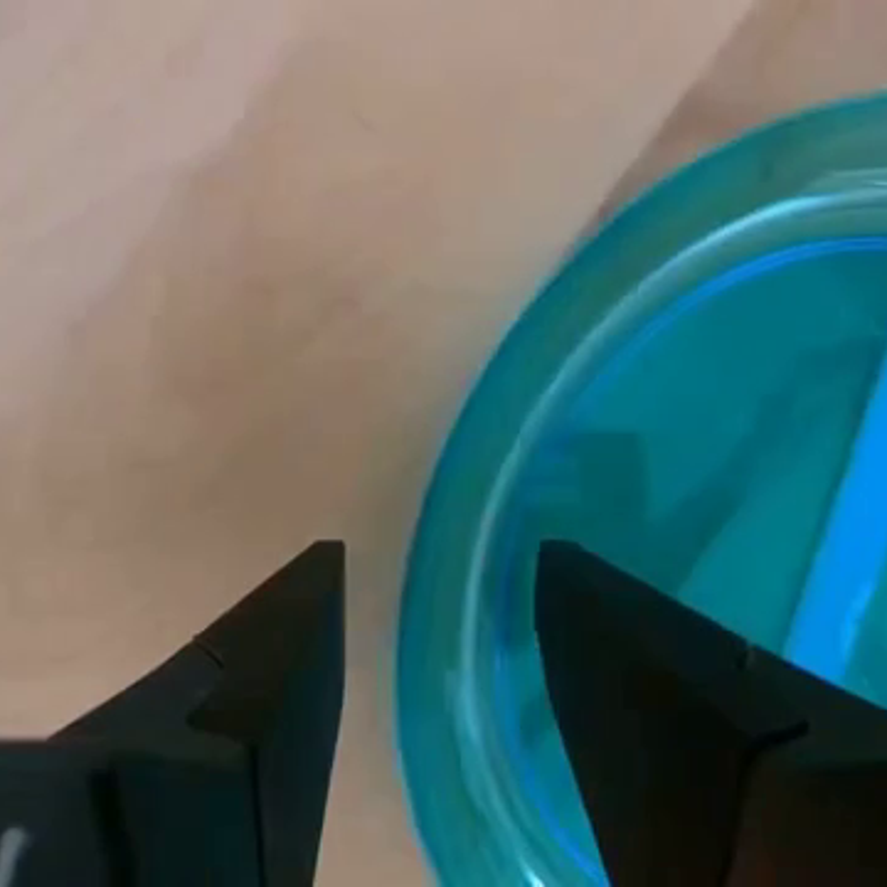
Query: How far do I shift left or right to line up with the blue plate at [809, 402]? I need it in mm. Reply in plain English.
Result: I need to move sideways to line up with the blue plate at [809, 402], and the move is 53 millimetres to the right.
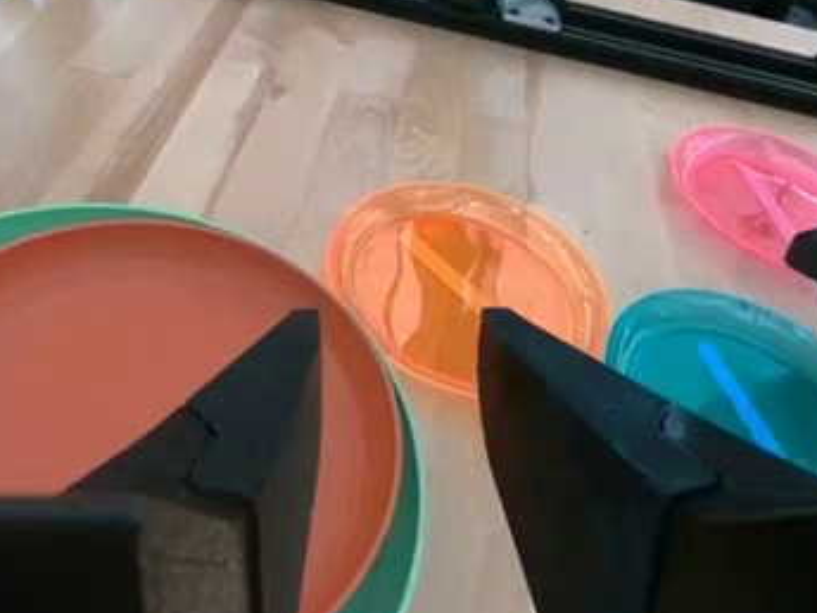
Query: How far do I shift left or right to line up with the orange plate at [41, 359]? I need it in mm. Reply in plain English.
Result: I need to move sideways to line up with the orange plate at [41, 359], and the move is 124 millimetres to the left.
